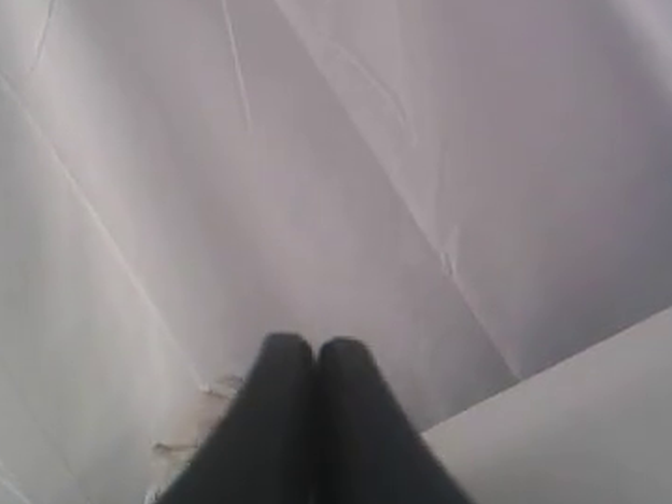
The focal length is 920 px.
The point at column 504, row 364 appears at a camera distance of 0.839 meters.
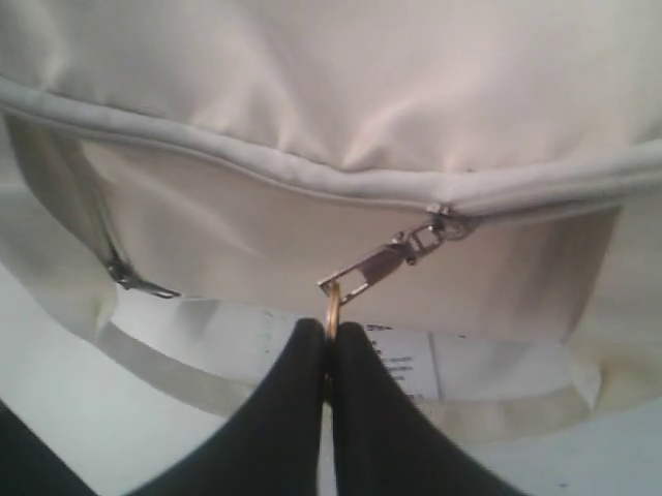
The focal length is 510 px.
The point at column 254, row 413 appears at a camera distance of 0.077 meters.
